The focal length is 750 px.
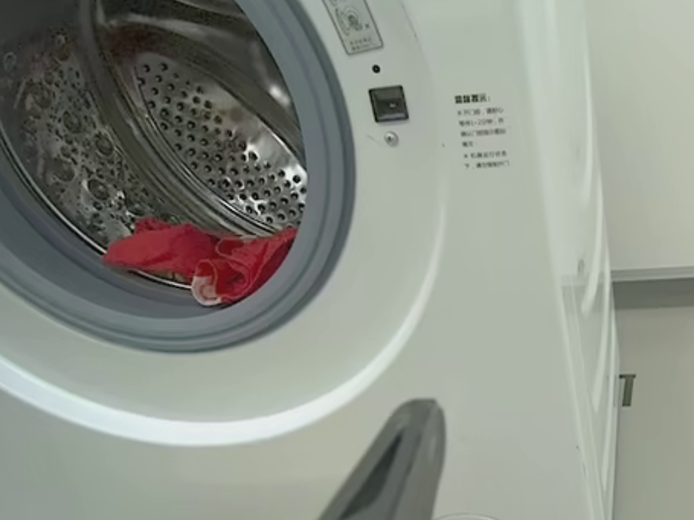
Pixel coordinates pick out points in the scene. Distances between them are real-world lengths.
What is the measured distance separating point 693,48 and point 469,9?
645 millimetres

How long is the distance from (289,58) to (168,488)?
369 mm

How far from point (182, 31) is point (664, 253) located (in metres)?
0.681

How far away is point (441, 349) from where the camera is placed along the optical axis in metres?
0.541

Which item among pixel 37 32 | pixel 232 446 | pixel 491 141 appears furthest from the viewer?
pixel 37 32

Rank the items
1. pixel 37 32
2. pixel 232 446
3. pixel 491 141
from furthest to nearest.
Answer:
pixel 37 32, pixel 232 446, pixel 491 141

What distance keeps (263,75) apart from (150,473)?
1.469ft

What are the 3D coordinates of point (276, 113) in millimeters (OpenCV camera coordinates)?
(-69, -157, 922)

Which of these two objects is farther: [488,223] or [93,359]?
[93,359]

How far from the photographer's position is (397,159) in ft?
1.694

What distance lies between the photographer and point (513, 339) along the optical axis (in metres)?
0.521

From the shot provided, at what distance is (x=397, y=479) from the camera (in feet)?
0.307

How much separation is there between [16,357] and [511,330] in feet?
1.324

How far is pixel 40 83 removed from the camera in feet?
2.964

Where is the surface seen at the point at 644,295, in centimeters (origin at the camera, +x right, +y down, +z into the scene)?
(49.6, 4.5, 122.6)

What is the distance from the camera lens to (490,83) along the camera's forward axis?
0.462m

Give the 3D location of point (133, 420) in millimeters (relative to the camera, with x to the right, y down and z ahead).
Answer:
(-170, 132, 666)

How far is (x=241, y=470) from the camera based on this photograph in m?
0.640

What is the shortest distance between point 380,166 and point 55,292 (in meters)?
0.281

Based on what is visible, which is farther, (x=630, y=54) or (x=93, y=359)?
(x=630, y=54)

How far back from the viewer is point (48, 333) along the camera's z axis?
2.181 feet

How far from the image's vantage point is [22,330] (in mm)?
670
